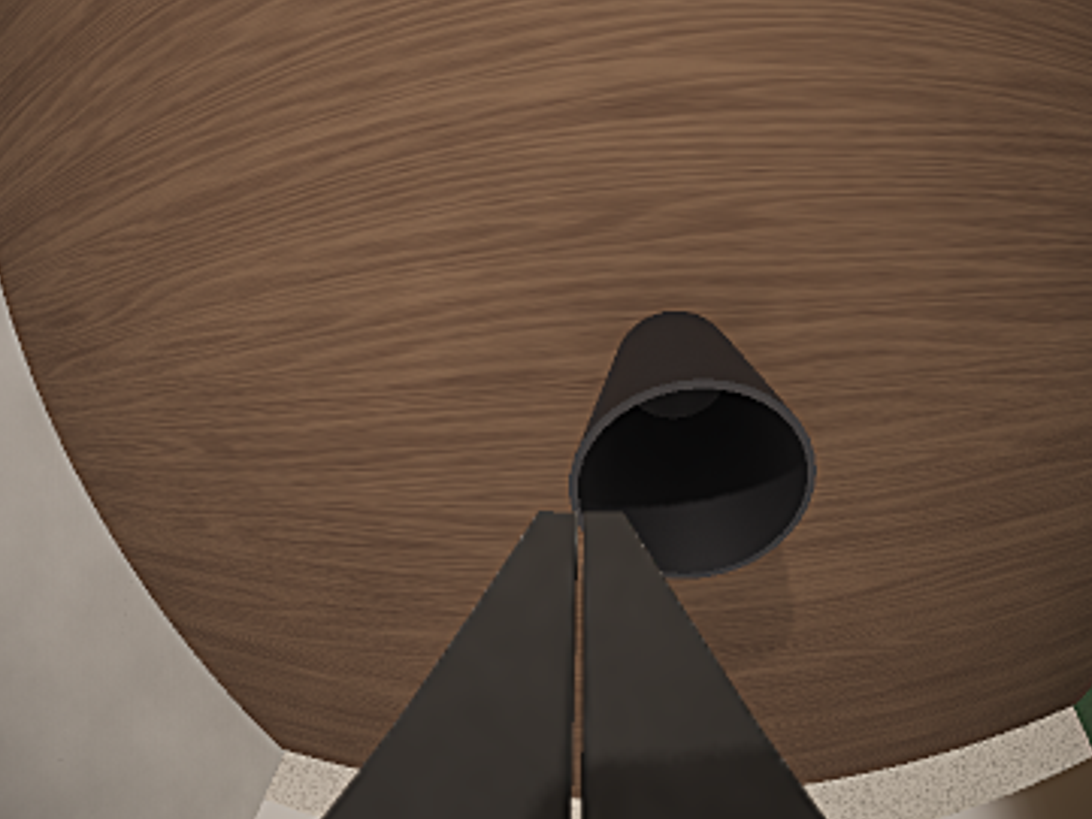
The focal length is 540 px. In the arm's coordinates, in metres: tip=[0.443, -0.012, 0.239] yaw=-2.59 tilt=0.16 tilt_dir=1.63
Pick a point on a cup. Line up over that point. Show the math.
Cup: at (694, 451)
Where the gripper would land: (610, 279)
Offset right in the image ≈ 0.042 m
Offset up in the image ≈ -0.073 m
Image right, in the arm's axes = (cos(yaw), sin(yaw)) = (cos(-2.59), sin(-2.59)) = (-0.852, -0.524)
Image up, in the arm's axes = (-sin(yaw), cos(yaw)) = (0.524, -0.852)
Move = offset right · image right + offset up · image up = 0.042 · (-0.852, -0.524) + (-0.073) · (0.524, -0.852) = (-0.074, 0.040) m
Target = tip + move = (0.443, -0.012) + (-0.074, 0.040) = (0.369, 0.028) m
Length of the move = √((-0.074)² + 0.040²) = 0.084 m
Lined up already (within 0.02 m)? 0.084 ≥ 0.02, so no
